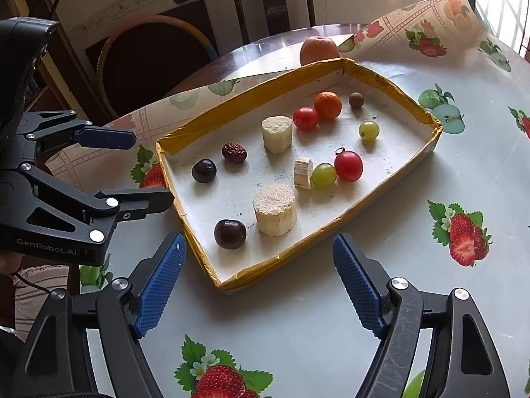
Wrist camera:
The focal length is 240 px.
Query: Which is nearest the camera out of the green grape seen at (x=323, y=175) and the red tomato seen at (x=304, y=118)? Answer in JSON.
Result: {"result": "green grape"}
Query: Could you tell me the width of the red tomato seen at (x=304, y=118)? (Unit: m) A rough figure will do. Answer in JSON.
Result: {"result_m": 0.03}
Query: Does the green grape seen at (x=323, y=175) measure wider than 0.05 metres across? Answer in JSON.
Result: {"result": false}
Query: Taking depth into account, what's the distance between the red tomato seen at (x=304, y=118) and the green grape seen at (x=323, y=175)? (Unit: m) A rough figure will do. Answer in JSON.
Result: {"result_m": 0.09}
Query: Guess how far the yellow-green grape seen at (x=368, y=130) is from the lens. (Unit: m) A rough figure will do. Answer in JSON.
Result: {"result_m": 0.25}
